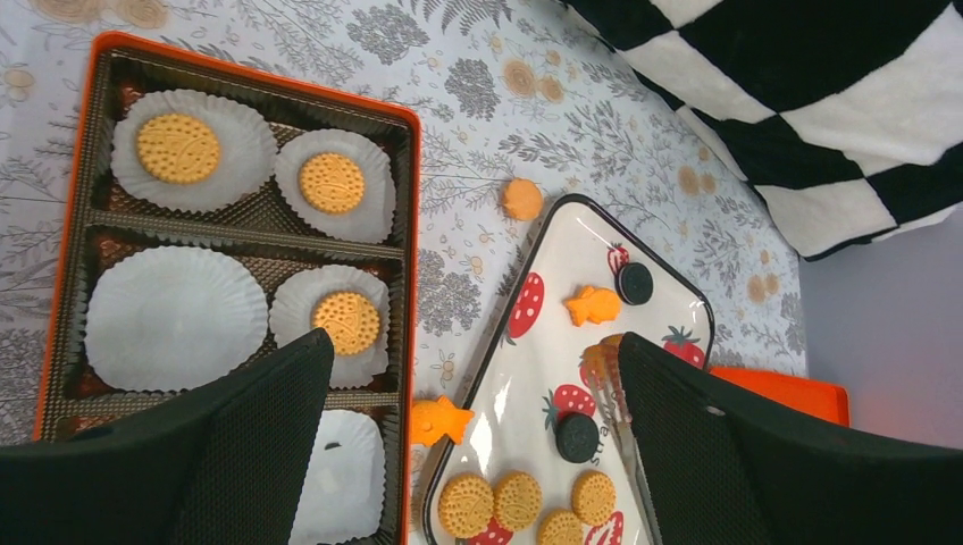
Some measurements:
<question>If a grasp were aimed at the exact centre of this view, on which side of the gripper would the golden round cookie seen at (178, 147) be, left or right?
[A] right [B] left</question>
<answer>B</answer>
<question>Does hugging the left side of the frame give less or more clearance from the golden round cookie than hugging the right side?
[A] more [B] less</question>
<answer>B</answer>
